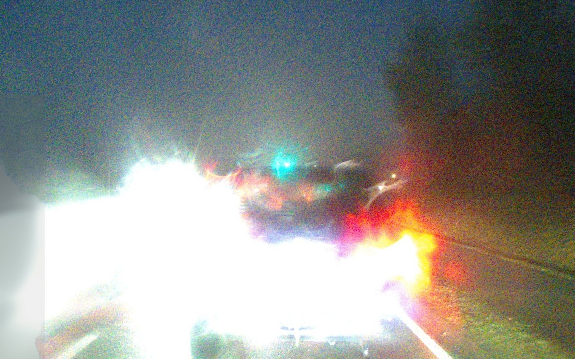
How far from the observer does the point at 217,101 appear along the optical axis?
5.31 m

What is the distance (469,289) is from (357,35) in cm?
535

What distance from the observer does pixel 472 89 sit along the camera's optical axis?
3004cm

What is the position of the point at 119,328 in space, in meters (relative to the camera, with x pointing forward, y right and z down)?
(7.43, -1.84, 1.56)

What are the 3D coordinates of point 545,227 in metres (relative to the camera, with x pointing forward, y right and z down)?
(19.46, 7.41, 1.31)

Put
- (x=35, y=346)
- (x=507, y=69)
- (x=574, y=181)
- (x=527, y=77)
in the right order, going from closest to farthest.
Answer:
(x=35, y=346), (x=574, y=181), (x=507, y=69), (x=527, y=77)

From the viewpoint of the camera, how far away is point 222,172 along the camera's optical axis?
18.1 feet

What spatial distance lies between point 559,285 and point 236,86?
730cm

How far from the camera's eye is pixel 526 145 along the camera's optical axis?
24.7 m

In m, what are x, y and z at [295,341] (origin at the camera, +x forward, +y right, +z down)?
(5.16, 0.06, 1.18)

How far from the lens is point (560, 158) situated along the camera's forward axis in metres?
21.8

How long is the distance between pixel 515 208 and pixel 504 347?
18622mm

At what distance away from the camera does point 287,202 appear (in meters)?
5.32

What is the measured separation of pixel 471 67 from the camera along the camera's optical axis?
2613cm

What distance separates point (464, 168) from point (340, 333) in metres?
28.1

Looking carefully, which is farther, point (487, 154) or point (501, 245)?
point (487, 154)

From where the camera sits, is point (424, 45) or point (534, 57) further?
point (424, 45)

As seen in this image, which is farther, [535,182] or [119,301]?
[535,182]

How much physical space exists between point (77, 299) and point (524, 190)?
18813 millimetres

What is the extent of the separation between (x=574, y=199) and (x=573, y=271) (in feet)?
21.6

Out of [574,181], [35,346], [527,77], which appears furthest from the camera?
[527,77]

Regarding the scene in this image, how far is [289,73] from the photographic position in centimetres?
520

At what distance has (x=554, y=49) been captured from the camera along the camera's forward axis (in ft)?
66.1
